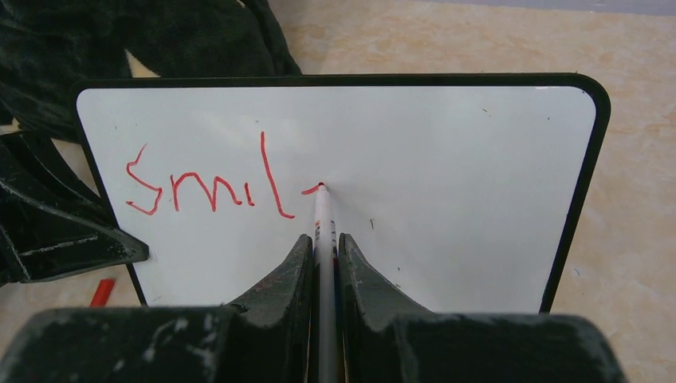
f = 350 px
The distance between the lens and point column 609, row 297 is twenty-eight centimetres.
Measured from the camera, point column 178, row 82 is nineteen centimetres away.
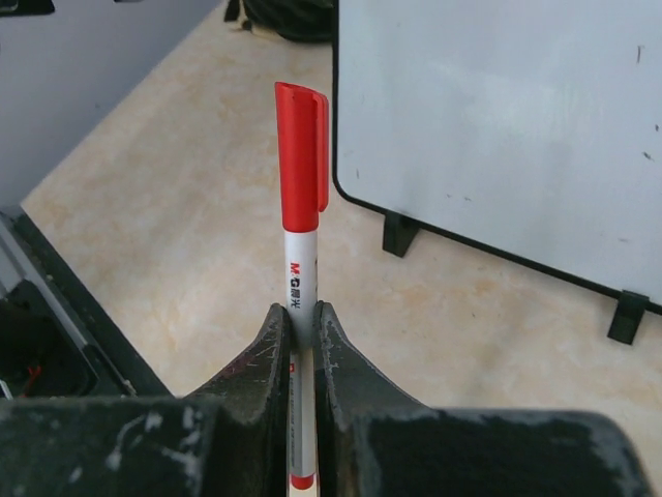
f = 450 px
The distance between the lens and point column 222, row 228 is forty-four centimetres.
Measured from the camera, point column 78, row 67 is sixty-two centimetres away.
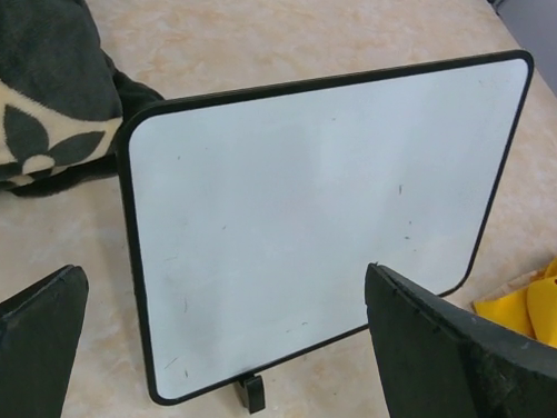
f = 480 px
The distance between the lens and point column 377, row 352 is fourteen centimetres.
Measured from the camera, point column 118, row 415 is thirty-two centimetres away.
